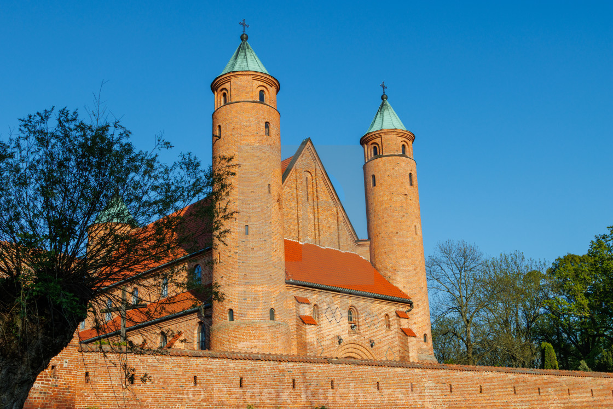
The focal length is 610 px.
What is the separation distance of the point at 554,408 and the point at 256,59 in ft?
67.1

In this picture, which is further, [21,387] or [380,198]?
[380,198]

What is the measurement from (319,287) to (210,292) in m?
11.7

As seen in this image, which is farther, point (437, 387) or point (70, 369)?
point (437, 387)

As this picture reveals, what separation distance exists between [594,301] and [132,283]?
119ft

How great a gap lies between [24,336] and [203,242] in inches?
718

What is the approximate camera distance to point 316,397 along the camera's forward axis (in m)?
19.2

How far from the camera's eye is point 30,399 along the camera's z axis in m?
13.6

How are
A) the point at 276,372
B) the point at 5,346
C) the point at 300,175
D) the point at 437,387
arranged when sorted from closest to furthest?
1. the point at 5,346
2. the point at 276,372
3. the point at 437,387
4. the point at 300,175

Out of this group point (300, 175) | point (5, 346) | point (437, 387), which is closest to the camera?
point (5, 346)

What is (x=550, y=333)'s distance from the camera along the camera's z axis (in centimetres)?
4572

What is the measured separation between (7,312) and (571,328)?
136ft

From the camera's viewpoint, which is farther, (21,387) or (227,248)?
(227,248)

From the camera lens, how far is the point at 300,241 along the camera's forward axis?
102 feet

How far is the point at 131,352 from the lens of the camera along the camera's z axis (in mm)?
15328

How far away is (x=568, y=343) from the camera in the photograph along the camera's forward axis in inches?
1801

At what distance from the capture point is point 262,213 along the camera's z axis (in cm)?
2600

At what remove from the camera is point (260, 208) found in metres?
26.0

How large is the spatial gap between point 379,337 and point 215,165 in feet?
38.0

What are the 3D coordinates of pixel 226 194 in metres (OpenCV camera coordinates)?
(-2.23, -0.29, 17.00)

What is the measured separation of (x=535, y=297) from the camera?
44.8m

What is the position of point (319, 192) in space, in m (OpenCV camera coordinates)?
(0.70, -0.66, 33.25)

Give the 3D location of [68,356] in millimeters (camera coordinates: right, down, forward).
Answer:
(-5731, 3645, 14594)
